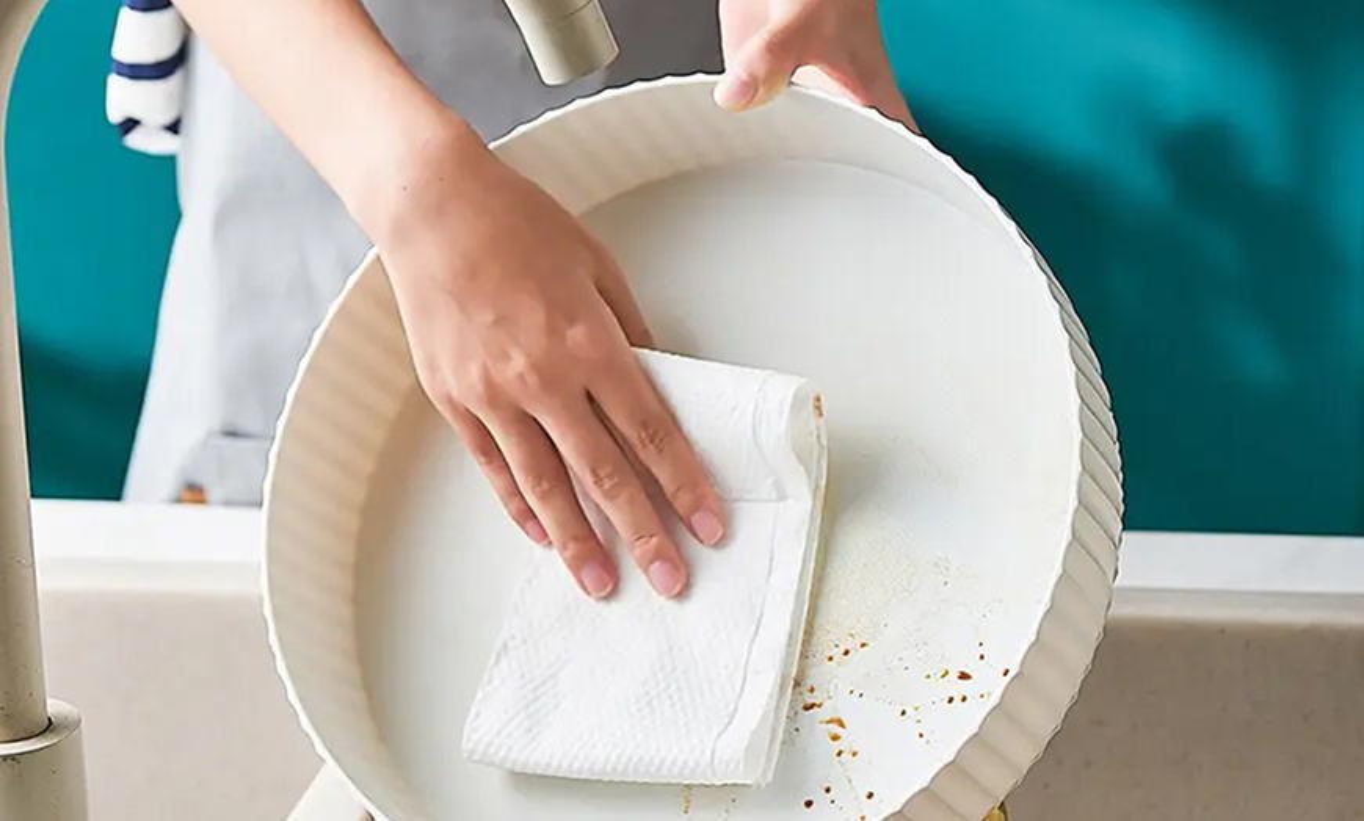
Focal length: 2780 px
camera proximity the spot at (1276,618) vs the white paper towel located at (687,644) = white paper towel located at (687,644)
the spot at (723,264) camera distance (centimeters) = 108.8
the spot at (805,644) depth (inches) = 39.4
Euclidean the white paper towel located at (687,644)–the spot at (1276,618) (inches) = 12.8
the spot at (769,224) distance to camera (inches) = 42.7
